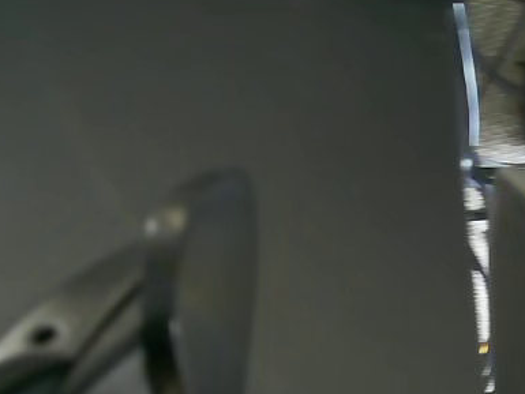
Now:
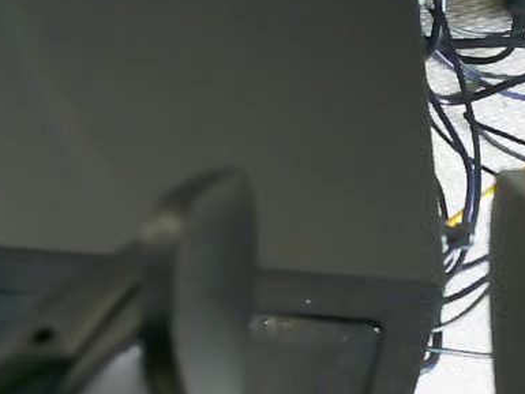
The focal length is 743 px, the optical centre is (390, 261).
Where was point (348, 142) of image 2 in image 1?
[406, 321]
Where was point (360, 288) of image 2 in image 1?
out of view
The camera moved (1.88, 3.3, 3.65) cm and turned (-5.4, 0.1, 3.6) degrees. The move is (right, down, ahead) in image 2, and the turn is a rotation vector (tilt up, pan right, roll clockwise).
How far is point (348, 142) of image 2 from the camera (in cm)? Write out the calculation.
In image 1: (406, 321)
Lens distortion: small
With the camera's turn undone = (406, 321) rotated by (5.4, -0.1, -3.6) degrees = (406, 250)
Disparity in y = 250 - 142 = 108 px
Pixels from centre = 250 - 261 = -11 px
Depth = (focal length * move down - pixels from centre * move ahead) / disparity = (743 * 3.3 - (-11) * 3.65) / 108 = (2451.9 - (-40.15)) / 108 = 2492.05 / 108 = 23.1 cm
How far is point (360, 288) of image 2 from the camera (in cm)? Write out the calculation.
In image 1: out of view, so can't triangulate
Depth by eye ~ 19.7 cm
